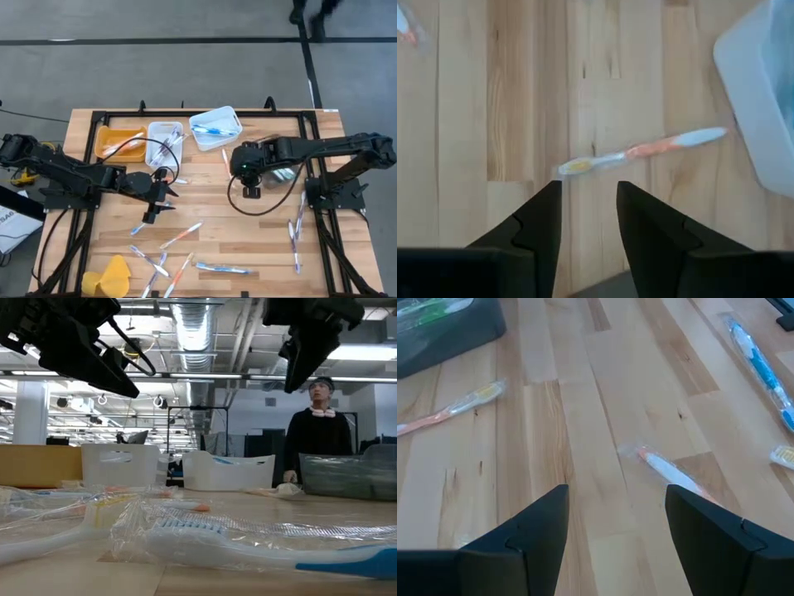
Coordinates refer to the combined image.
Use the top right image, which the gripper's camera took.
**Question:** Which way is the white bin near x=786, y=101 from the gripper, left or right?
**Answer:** My answer: right.

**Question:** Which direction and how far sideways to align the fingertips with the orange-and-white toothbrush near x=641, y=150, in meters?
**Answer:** About 0.066 meters right, I think.

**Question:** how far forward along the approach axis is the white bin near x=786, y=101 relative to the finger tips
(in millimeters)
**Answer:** Around 185 millimeters to go.

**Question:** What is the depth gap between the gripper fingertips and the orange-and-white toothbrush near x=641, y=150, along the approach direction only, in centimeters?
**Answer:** Around 16.1 centimeters forward.

